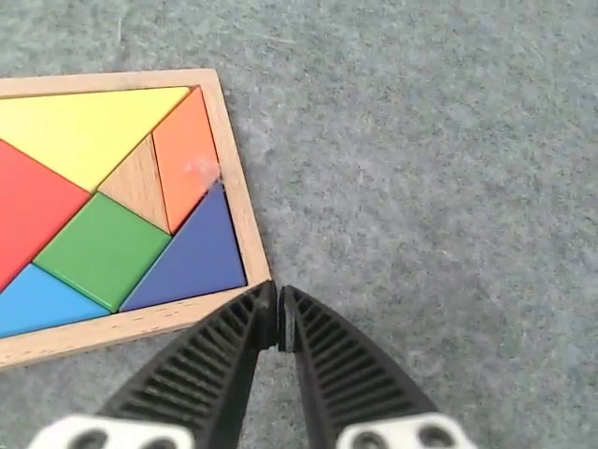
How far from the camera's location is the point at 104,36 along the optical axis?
0.219 meters

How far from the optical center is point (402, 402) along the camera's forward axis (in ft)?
0.268

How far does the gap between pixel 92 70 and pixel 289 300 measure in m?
0.164

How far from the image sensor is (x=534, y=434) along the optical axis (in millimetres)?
177

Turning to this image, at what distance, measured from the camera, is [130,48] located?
219mm

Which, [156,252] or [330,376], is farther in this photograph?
[156,252]

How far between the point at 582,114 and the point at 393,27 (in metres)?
0.133

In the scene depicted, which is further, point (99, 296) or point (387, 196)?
point (387, 196)

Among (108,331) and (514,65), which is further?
(514,65)

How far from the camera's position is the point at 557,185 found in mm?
239

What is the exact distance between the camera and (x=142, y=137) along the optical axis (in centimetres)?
19.2

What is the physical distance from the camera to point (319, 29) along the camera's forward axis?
0.837ft

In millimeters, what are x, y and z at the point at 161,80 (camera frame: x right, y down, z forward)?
(-66, -69, 211)

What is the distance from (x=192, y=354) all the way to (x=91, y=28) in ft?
0.645

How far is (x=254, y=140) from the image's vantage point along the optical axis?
0.211m

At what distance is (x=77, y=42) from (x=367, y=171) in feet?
0.526

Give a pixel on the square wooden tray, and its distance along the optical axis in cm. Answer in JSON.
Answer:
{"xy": [141, 317], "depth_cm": 15.9}

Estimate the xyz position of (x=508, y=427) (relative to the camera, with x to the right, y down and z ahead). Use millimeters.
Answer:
(88, 86, 176)
